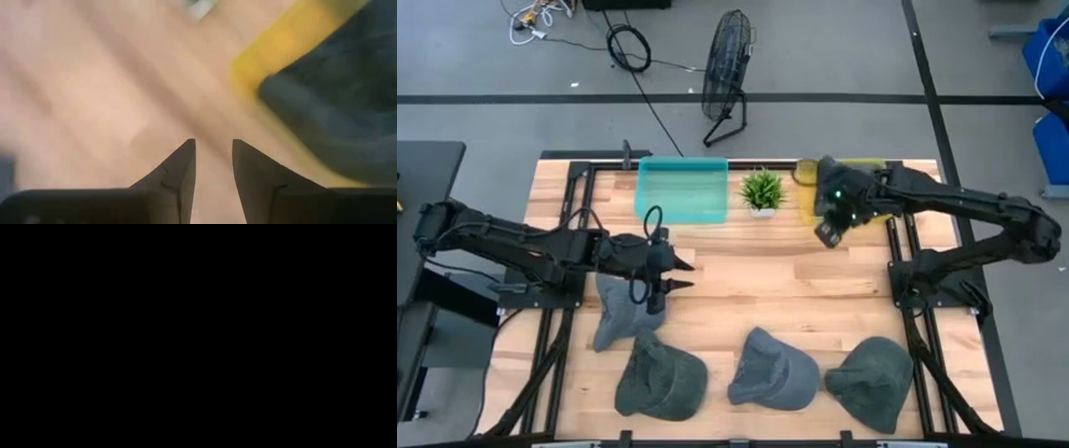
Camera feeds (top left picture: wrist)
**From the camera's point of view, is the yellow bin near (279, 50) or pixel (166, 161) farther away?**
the yellow bin near (279, 50)

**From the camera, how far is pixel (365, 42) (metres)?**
about 0.23 m

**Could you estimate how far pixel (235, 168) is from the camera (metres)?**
about 0.10 m

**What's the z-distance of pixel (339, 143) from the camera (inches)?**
about 9 in

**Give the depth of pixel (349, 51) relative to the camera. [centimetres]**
about 23 cm

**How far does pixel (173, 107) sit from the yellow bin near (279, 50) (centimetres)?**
about 17 cm

